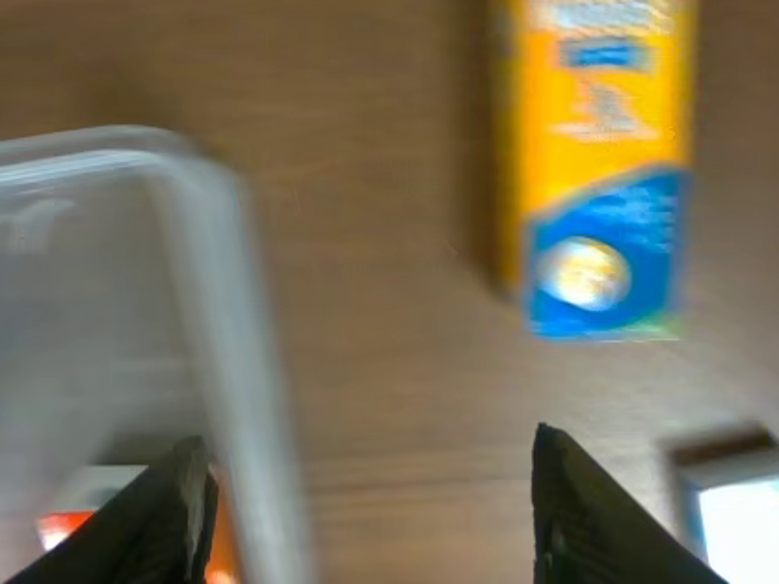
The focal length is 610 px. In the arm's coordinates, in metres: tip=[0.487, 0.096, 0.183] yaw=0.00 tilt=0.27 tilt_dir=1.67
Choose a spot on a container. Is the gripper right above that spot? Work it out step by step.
Container: pixel (23, 276)
Where the gripper would land: (359, 256)
Error right in the picture ≈ -0.164 m
Error up in the picture ≈ -0.012 m
Picture right, in the arm's axes = (cos(yaw), sin(yaw)) = (cos(0.00), sin(0.00)) = (1.000, 0.000)
Picture up, in the arm's axes = (-sin(yaw), cos(yaw)) = (0.000, 1.000)
Move = error right · picture right + error up · picture up = -0.164 · (1.000, 0.000) + (-0.012) · (0.000, 1.000) = (-0.164, -0.012) m
New position = tip + move = (0.487, 0.096) + (-0.164, -0.012) = (0.323, 0.084) m
Distance to move = √((-0.164)² + (-0.012)²) = 0.164 m
Lined up (within 0.02 m)? 0.164 ≥ 0.02, so no
